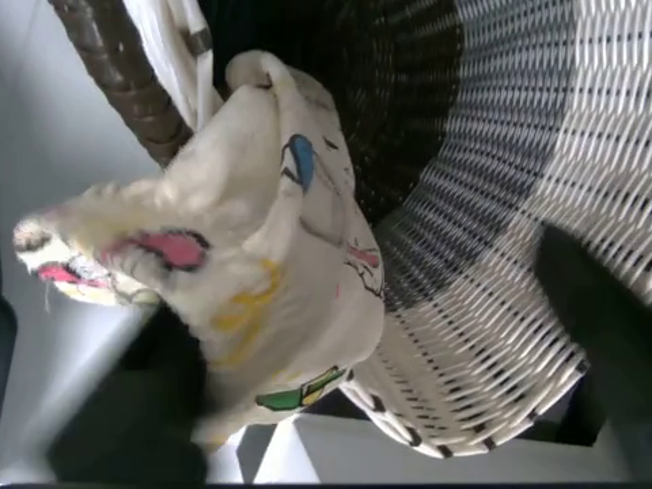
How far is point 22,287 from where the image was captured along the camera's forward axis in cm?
55.9

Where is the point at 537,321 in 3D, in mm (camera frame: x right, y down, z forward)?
(154, 56, 306)

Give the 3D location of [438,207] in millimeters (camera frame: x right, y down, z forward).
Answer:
(120, -40, 458)

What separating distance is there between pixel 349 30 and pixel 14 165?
0.42 metres

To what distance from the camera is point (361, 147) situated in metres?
0.56

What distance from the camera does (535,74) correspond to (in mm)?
372

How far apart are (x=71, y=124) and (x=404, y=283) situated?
0.43 m

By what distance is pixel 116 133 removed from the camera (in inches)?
21.30

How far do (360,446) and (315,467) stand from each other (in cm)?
8.4

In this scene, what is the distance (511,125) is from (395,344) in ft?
0.76

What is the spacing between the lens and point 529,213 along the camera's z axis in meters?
0.36

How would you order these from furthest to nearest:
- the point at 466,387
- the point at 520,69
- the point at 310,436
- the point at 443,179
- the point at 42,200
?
1. the point at 310,436
2. the point at 42,200
3. the point at 443,179
4. the point at 520,69
5. the point at 466,387

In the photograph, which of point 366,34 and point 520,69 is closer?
point 520,69

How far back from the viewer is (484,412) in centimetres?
28.7

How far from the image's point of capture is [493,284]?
0.35 metres

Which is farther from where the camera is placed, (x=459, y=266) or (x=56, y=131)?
(x=56, y=131)

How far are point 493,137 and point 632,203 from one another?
0.526 feet

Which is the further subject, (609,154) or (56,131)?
(56,131)

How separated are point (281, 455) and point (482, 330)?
42.2cm

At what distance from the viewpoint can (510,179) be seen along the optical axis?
39.0 centimetres

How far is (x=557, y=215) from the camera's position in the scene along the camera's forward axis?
0.34 metres

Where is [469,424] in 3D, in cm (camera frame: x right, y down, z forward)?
(9.4, 11.8, 27.8)

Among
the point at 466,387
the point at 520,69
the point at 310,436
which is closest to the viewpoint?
the point at 466,387
